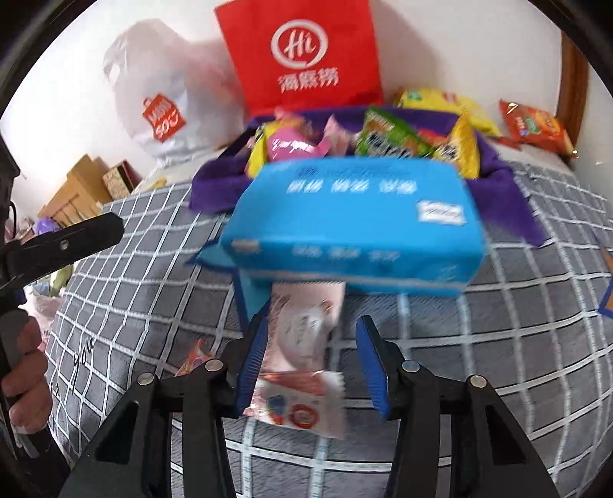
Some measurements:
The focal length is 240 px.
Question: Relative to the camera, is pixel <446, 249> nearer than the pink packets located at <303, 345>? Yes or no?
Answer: yes

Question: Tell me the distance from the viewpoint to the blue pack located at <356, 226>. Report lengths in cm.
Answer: around 12 cm

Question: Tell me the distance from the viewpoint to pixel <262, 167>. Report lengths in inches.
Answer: around 7 in

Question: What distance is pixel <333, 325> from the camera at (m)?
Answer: around 0.14 m

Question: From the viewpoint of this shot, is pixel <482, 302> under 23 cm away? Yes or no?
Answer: yes

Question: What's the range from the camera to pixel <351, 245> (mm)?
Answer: around 116 mm

